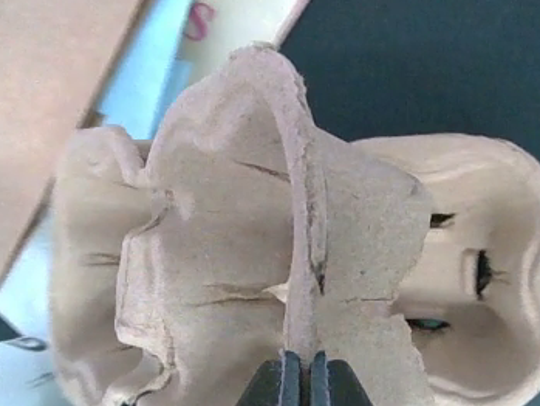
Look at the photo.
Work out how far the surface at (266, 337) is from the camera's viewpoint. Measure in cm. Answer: About 16.0 centimetres.
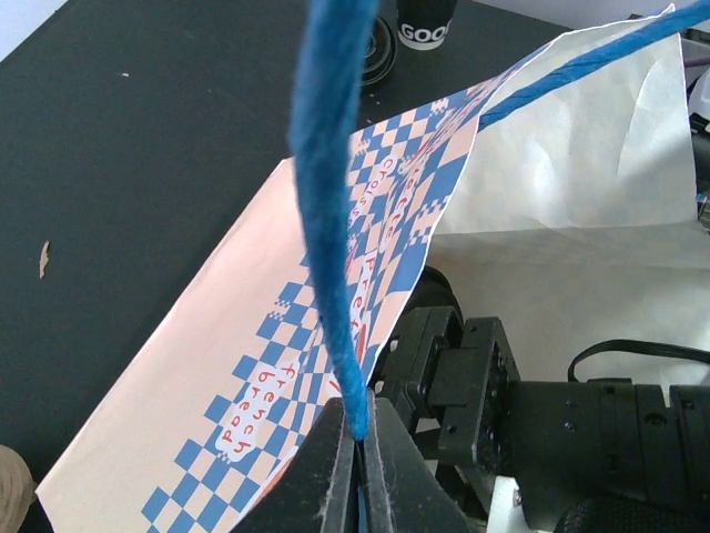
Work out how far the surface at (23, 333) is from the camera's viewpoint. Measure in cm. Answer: About 39.9 centimetres.
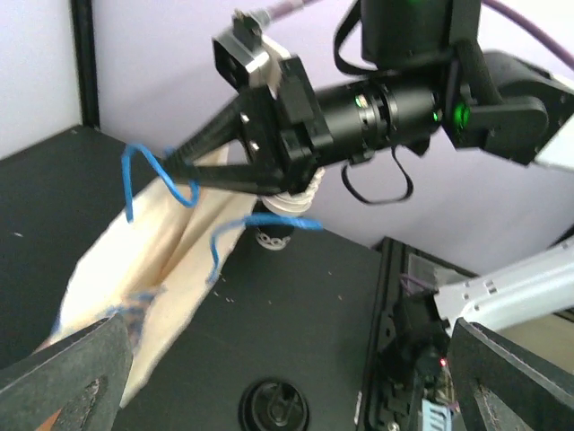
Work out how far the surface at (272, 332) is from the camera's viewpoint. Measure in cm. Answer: About 52.6 centimetres.
